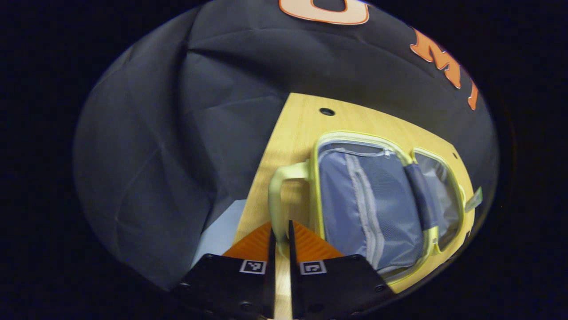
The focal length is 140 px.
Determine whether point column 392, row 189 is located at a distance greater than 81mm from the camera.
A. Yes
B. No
A
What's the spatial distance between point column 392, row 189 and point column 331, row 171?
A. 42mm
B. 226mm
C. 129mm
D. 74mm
C
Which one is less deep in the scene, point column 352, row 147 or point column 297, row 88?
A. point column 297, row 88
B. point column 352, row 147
B
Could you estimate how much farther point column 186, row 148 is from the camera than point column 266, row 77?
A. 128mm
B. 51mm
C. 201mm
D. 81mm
D
